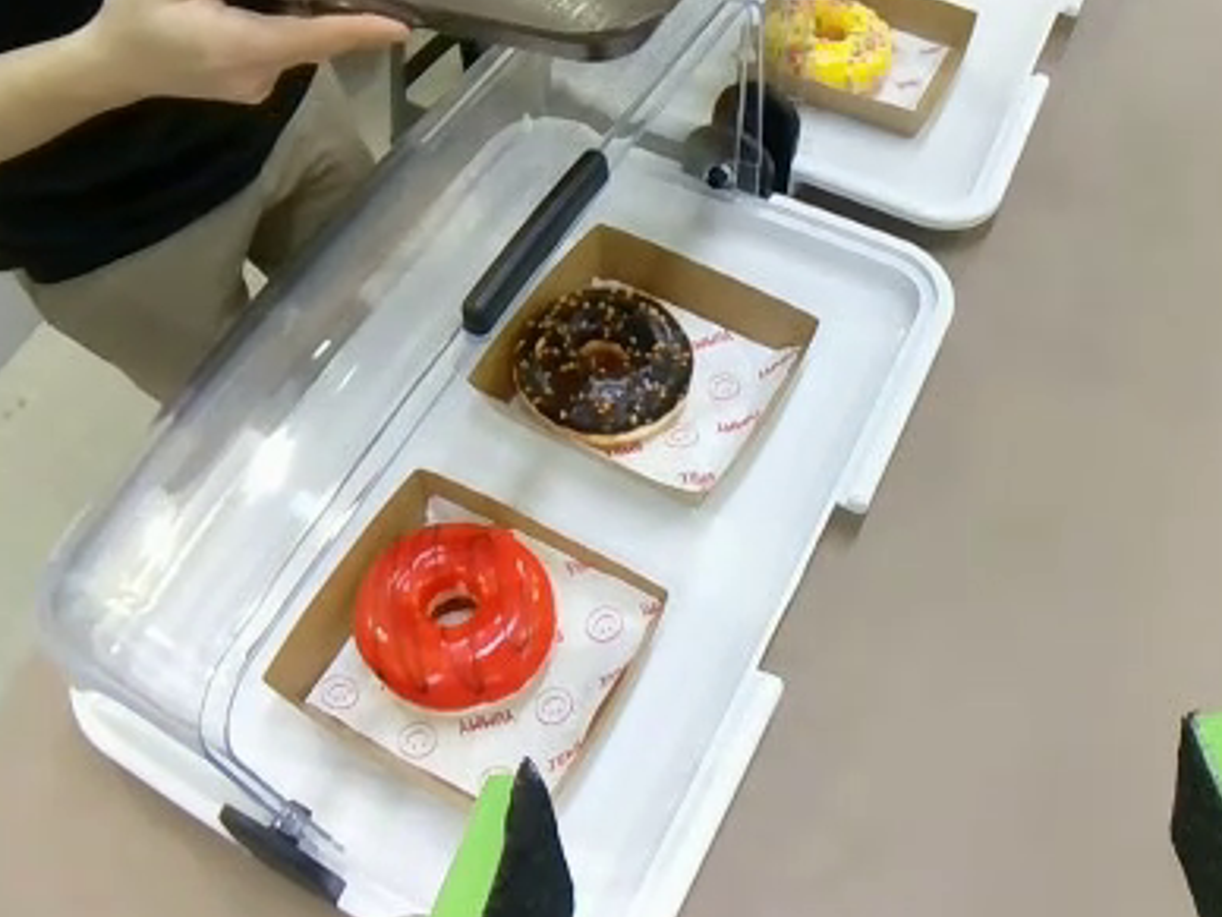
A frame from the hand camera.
The width of the red donut @ [455, 619] is 8.9cm.
